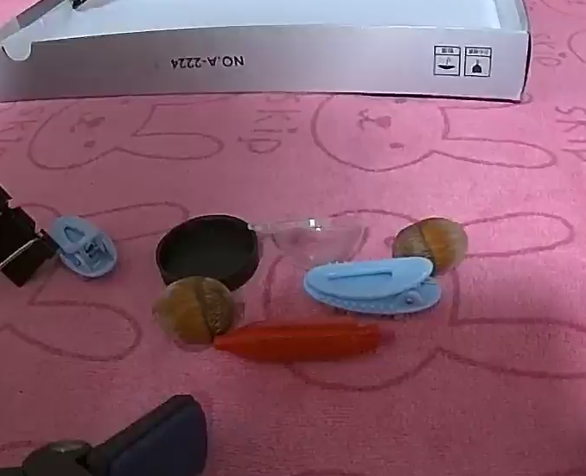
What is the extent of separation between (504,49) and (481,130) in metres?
0.039

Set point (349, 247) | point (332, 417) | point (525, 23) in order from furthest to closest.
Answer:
point (525, 23) > point (349, 247) > point (332, 417)

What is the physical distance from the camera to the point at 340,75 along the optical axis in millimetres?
292

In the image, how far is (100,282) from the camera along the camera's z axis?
208mm

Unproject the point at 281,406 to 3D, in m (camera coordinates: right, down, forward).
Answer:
(-0.004, 0.043, 0.163)

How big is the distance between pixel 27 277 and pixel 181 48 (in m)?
0.140

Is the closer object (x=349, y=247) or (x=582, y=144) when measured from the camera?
(x=349, y=247)

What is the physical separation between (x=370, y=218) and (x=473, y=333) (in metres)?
0.063

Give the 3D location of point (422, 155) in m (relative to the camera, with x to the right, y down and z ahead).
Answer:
(0.051, -0.033, 0.252)

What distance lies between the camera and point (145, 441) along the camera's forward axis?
10.9 cm

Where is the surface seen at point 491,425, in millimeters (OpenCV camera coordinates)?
(49, 47, 151)

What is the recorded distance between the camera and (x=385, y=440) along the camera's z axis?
0.499 feet

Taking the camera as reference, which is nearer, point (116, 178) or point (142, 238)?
point (142, 238)

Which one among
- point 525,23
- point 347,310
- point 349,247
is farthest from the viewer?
point 525,23

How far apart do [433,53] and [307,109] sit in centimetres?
6.2

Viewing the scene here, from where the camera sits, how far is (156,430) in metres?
0.113

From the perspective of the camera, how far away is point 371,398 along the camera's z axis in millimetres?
163

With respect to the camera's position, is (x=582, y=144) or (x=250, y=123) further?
(x=250, y=123)

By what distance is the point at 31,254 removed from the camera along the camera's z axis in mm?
207

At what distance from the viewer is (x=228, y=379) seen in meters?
0.172

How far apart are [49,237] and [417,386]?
5.14 inches

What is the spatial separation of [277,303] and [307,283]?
1.1 centimetres

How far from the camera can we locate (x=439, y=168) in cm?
24.5
